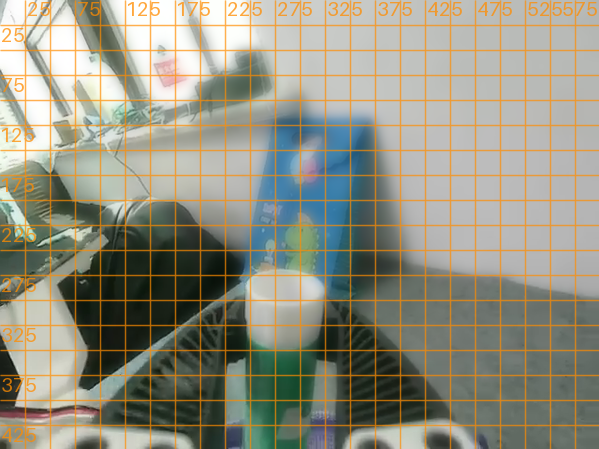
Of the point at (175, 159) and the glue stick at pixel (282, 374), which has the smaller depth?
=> the glue stick at pixel (282, 374)
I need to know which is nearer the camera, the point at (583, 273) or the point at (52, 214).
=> the point at (583, 273)
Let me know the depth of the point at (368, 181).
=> 0.585 meters
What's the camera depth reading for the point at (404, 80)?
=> 0.479 meters
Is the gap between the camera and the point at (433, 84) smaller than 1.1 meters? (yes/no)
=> yes
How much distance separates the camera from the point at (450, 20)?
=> 0.415 meters
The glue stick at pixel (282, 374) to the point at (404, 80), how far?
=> 0.435 meters
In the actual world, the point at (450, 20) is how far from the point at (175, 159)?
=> 0.719 meters
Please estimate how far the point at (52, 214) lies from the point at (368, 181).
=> 1.703 meters
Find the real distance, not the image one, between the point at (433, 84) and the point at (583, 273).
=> 0.248 meters
